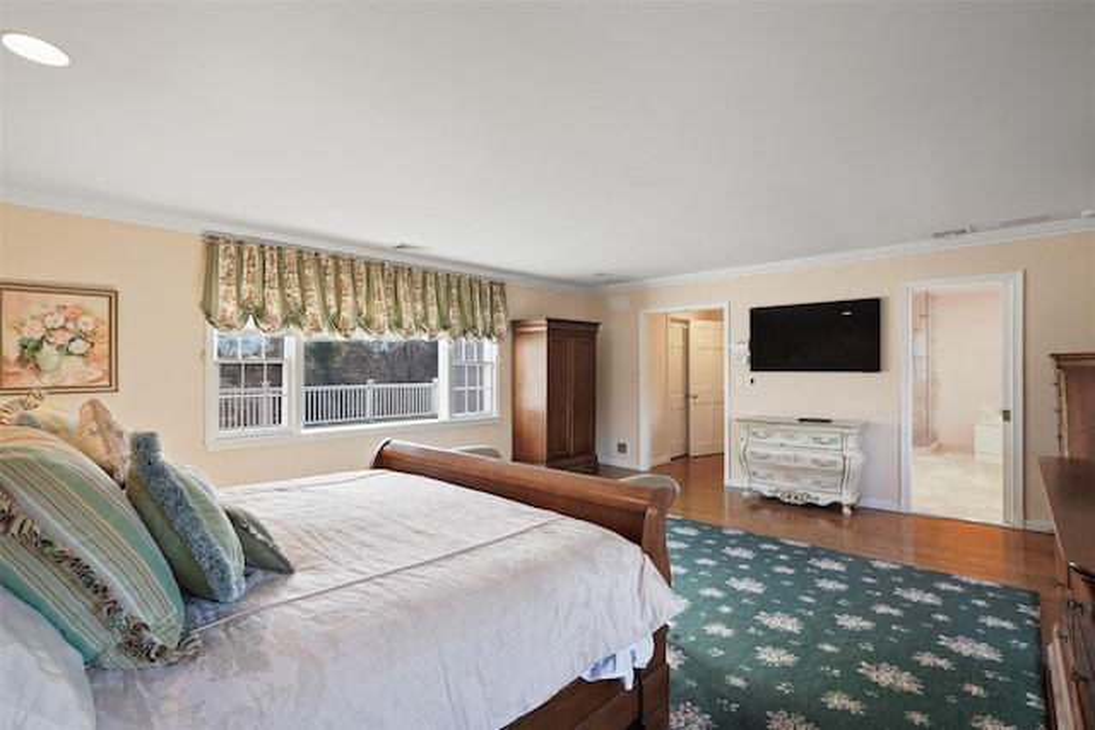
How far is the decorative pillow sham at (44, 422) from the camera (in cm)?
178.1
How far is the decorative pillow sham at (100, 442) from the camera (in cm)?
163.5
